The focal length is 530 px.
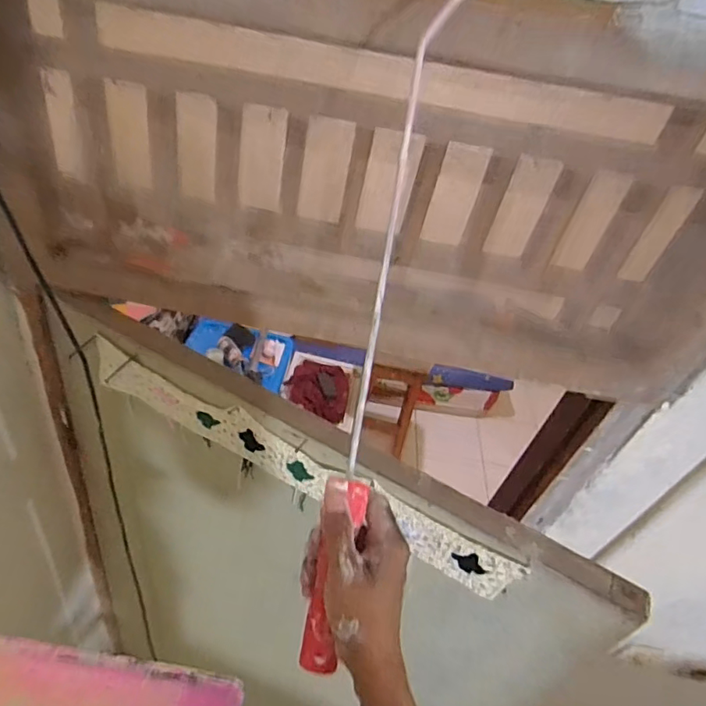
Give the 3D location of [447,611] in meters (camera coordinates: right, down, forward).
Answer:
(0.115, 0.327, 0.665)

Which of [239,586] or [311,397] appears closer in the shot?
[239,586]

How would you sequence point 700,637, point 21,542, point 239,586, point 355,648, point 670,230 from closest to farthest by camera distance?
point 355,648 < point 670,230 < point 21,542 < point 239,586 < point 700,637

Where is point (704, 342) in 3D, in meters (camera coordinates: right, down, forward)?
(0.415, -0.008, 0.699)

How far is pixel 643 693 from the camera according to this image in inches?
62.05

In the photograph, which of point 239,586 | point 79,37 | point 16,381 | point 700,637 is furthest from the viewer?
point 700,637

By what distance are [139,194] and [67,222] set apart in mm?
99

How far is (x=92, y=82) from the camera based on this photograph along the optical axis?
62.9 centimetres

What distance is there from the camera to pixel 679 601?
1.378 meters

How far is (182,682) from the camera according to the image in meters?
0.490

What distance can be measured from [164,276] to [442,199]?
0.375 metres

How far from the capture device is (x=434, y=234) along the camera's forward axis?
0.712m

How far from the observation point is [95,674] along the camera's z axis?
1.550 feet

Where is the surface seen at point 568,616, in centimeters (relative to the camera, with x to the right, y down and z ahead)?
(21.9, 27.5, 56.3)

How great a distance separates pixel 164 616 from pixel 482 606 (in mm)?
766

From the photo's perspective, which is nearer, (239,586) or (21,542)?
(21,542)

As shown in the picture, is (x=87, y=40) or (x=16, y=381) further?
(x=16, y=381)

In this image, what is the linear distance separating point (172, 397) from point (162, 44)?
416mm

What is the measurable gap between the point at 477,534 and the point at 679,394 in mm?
380

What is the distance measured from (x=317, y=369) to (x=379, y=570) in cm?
257.5

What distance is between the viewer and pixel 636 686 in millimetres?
1592

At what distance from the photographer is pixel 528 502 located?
96.0 centimetres

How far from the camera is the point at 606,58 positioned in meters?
0.517
